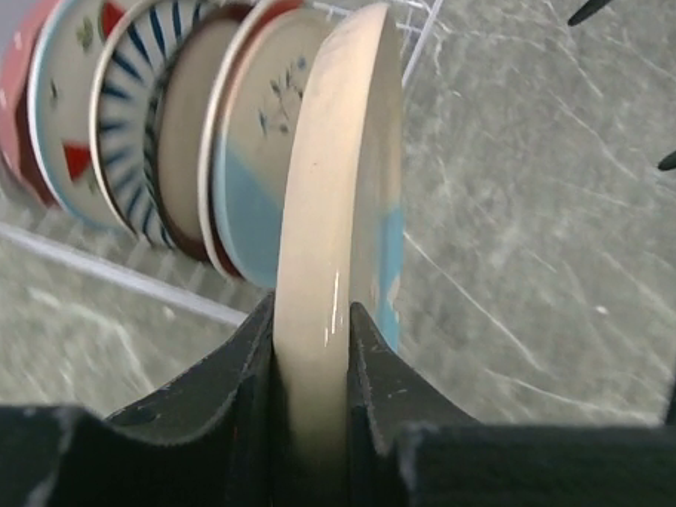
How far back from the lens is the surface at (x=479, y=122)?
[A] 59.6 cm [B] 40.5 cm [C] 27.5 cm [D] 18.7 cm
A
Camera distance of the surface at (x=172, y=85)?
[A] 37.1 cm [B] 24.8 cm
A
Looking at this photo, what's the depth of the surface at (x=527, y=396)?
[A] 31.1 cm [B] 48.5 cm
B
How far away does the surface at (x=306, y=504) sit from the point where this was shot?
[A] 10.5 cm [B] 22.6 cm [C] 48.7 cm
A
